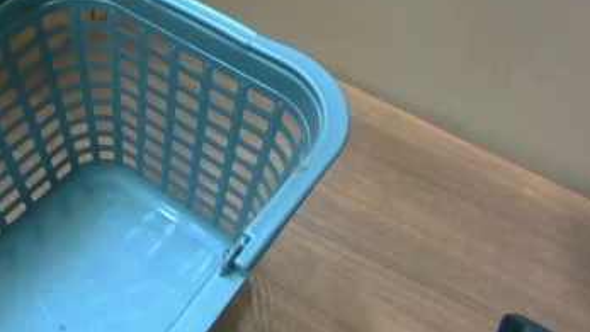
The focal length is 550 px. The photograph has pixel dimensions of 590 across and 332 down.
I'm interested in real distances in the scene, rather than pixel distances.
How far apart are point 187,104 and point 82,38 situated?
0.117 metres

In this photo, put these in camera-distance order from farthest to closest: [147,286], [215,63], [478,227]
[478,227] > [147,286] > [215,63]

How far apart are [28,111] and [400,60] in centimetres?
49.4

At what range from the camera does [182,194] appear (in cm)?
60.0

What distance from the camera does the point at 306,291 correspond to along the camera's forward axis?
0.616 m

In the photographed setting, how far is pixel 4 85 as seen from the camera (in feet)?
1.475

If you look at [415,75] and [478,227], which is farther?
[415,75]

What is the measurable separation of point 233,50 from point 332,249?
0.304 metres

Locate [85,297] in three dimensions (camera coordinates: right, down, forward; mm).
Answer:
(-209, 131, 530)

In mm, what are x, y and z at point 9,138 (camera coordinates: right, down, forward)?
(-273, -26, 494)

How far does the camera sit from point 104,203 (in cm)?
59.5

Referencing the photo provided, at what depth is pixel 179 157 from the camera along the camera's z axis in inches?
22.01

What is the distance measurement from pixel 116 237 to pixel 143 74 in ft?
0.605

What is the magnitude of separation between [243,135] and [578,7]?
1.288 feet

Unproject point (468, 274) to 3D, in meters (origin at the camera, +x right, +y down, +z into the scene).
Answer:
(0.194, 0.124, 0.667)

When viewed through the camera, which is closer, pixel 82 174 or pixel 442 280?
pixel 82 174

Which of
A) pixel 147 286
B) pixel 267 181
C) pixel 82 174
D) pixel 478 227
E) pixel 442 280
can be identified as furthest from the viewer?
pixel 478 227

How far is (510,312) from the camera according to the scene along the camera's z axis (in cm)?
64.8

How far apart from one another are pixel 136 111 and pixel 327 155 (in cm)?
26.7

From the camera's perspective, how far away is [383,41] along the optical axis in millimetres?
767

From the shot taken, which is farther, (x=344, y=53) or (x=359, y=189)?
(x=344, y=53)

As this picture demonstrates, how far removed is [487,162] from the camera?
2.560 ft

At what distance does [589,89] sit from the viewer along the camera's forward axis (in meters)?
0.685
